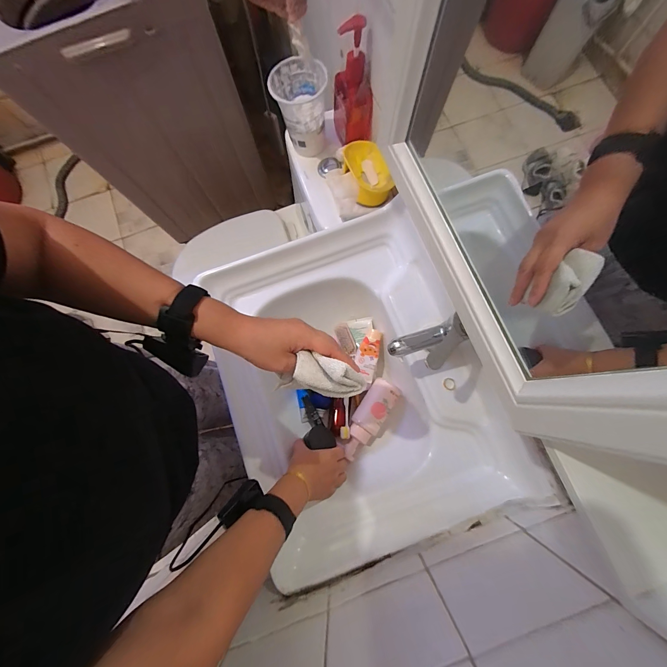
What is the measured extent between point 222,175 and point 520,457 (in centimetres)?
137.6

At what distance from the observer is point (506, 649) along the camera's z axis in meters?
0.28

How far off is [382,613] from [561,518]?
29.0cm

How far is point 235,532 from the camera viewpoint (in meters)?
0.37

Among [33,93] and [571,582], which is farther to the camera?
[33,93]

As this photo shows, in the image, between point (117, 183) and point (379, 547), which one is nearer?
point (379, 547)

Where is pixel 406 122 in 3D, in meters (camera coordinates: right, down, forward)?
(0.070, -0.205, 0.289)

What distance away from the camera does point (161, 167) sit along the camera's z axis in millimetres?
1021

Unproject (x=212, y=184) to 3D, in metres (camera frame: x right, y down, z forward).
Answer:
(-0.480, -0.592, 1.183)

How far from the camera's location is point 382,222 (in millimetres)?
629

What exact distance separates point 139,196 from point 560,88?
2251 millimetres

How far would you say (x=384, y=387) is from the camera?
2.160 feet

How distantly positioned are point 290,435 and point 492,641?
15.84 inches

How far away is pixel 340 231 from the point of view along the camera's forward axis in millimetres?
631

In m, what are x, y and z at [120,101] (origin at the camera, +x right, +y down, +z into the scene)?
(-0.561, -0.611, 0.785)

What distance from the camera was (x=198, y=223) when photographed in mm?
1287

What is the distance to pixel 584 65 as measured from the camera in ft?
5.72

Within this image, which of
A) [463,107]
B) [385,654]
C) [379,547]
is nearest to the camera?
[385,654]

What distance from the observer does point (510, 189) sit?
0.62m

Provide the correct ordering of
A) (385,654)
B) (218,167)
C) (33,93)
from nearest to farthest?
(385,654)
(33,93)
(218,167)

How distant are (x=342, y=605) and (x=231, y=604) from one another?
8.15 inches

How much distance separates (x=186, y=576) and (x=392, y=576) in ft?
0.97

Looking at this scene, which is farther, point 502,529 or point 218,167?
point 218,167
